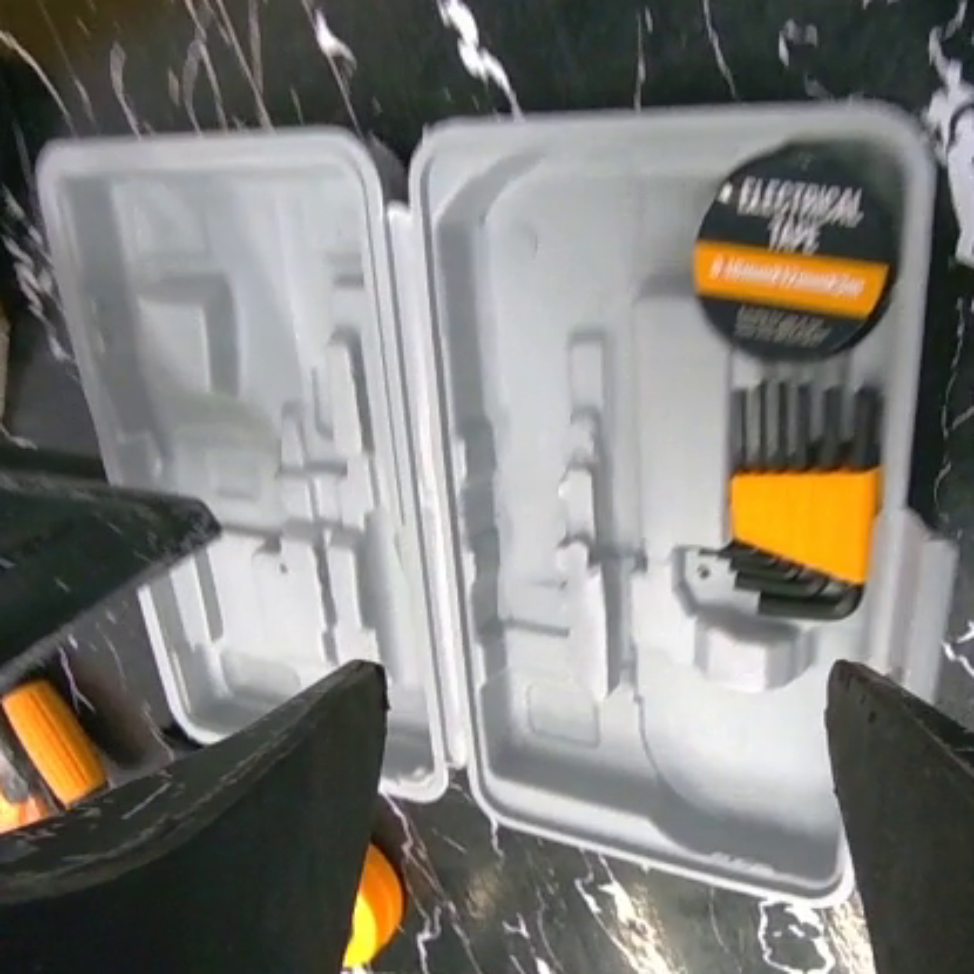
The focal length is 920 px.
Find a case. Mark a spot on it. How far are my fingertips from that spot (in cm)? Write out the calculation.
Where the fingertips would meet: at (608, 693), depth ≈ 14.9 cm
Case: at (447, 404), depth ≈ 26.0 cm
Ahead = object depth − fingertip depth = 26.0 − 14.9 = 11.1 cm
Right of the fingertips ≈ -4.7 cm
Down from the fingertips ≈ -6.7 cm
Distance = √(ahead² + right² + down²) = √(11.1² + (-4.7)² + (-6.7)²) = 13.8 cm
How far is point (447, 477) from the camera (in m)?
0.26
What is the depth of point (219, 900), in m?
0.09
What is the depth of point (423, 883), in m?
0.36
